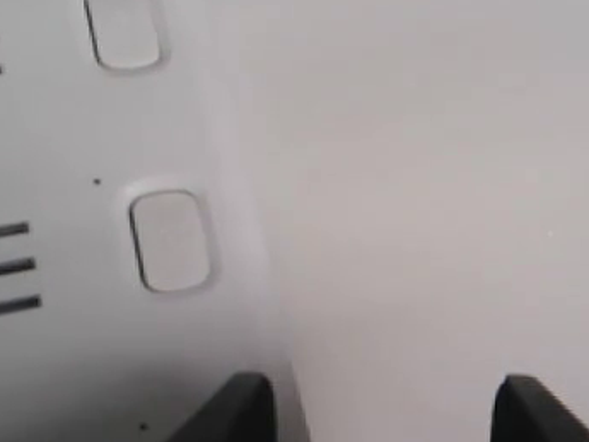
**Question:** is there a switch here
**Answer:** yes

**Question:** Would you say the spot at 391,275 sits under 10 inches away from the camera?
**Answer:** yes

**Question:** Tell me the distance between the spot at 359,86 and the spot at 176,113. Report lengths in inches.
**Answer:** 2.2

